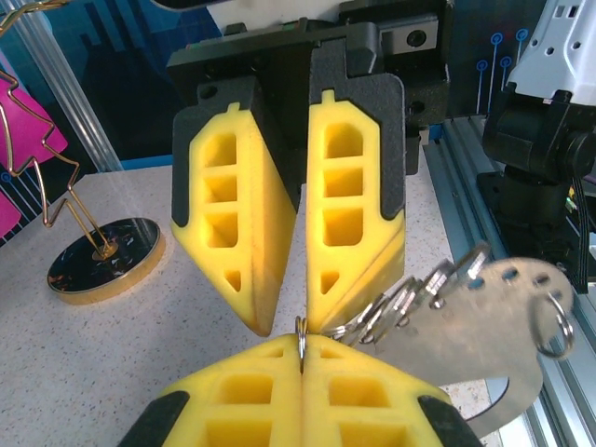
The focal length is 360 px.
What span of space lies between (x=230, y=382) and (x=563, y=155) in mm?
355

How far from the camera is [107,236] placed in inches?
20.83

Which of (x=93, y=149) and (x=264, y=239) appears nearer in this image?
(x=264, y=239)

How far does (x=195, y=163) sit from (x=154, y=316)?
354 mm

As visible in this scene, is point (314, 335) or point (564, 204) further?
point (564, 204)

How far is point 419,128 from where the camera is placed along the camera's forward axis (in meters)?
0.137

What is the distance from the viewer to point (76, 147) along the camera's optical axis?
776 mm

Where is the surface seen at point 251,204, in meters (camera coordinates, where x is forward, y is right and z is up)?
(0.102, -0.013, 0.005)

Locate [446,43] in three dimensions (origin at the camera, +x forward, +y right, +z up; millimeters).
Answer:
(116, 48, 58)

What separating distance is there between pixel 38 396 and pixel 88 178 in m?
0.534

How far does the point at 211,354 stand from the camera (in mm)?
354

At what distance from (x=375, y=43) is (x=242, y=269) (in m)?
0.074

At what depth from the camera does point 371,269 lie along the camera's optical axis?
0.298ft

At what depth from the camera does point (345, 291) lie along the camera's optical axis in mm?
91

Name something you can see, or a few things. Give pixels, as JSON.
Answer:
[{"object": "small wire ring", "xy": [301, 328]}]

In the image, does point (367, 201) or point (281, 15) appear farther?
point (281, 15)

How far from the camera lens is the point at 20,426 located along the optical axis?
1.083ft

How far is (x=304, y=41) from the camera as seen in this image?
10.8 centimetres
